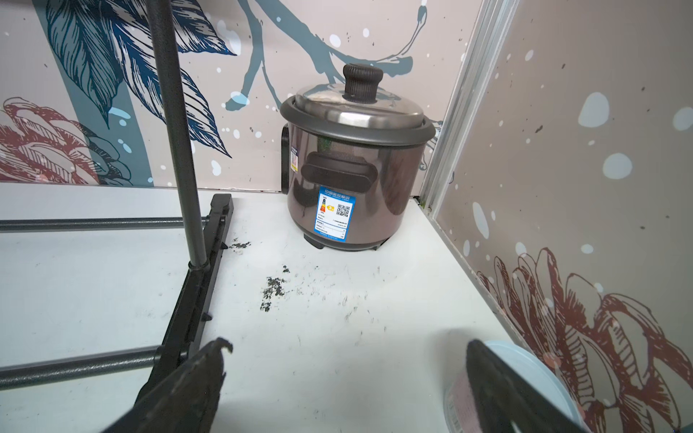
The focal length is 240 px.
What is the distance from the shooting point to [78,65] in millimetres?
365

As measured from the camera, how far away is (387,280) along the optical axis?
0.340m

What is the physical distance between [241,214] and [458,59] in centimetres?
45.9

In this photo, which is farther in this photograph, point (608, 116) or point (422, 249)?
point (422, 249)

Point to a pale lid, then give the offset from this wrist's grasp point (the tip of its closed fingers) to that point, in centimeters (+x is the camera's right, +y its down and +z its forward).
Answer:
(535, 373), offset (15.5, 7.1, 10.2)

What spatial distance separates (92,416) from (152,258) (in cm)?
16.2

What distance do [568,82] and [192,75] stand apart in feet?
1.738

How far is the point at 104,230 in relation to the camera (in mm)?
332

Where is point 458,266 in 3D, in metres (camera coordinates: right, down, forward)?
(0.178, 0.077, 0.381)

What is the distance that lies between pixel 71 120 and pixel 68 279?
0.936 feet

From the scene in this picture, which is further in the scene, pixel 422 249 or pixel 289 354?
pixel 422 249

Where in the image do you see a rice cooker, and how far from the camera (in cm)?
(356,161), 26.9 cm

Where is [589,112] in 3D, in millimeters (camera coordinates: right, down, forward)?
(265, -103, 262)

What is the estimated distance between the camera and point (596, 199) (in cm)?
25.7

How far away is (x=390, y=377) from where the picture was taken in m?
0.239

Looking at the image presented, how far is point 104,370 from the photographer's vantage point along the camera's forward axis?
202mm

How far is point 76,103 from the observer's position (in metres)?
0.388

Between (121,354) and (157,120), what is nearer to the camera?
(121,354)

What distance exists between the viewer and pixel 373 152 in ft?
0.868
